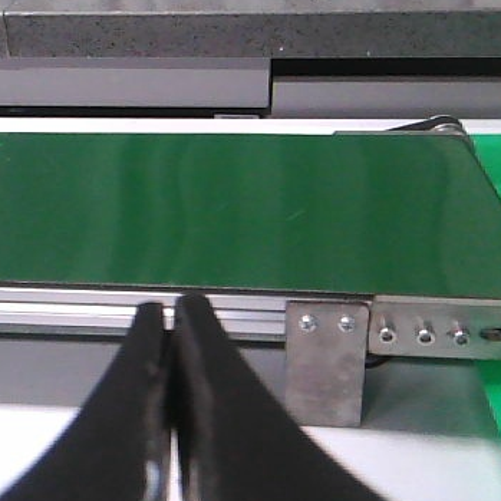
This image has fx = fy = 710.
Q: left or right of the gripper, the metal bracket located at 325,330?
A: Right.
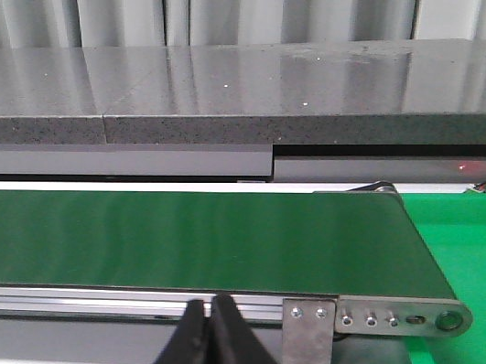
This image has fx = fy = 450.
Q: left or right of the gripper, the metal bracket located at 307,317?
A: Right.
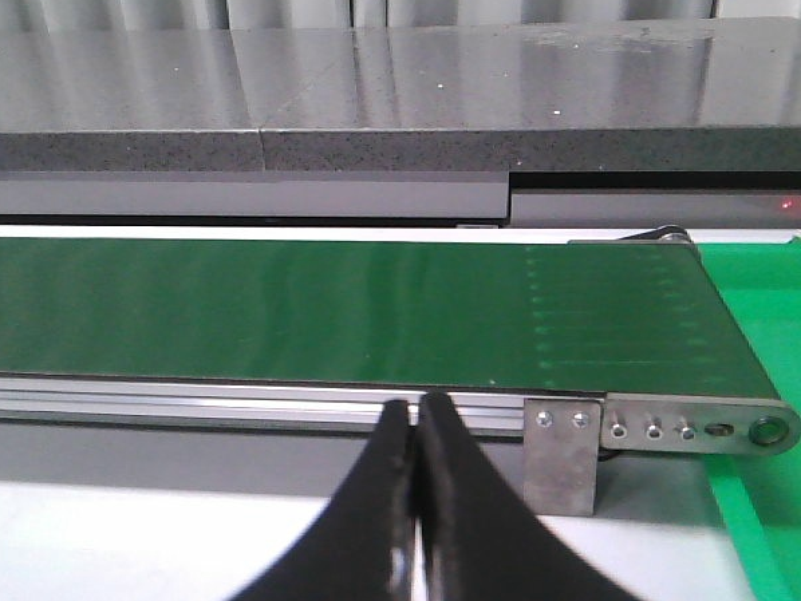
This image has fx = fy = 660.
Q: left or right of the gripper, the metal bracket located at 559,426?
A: Right.
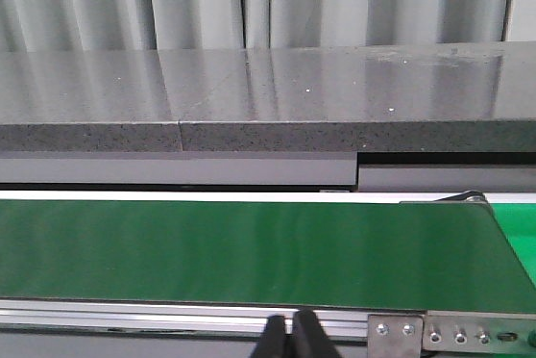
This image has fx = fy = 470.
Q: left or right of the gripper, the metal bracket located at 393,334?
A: Right.
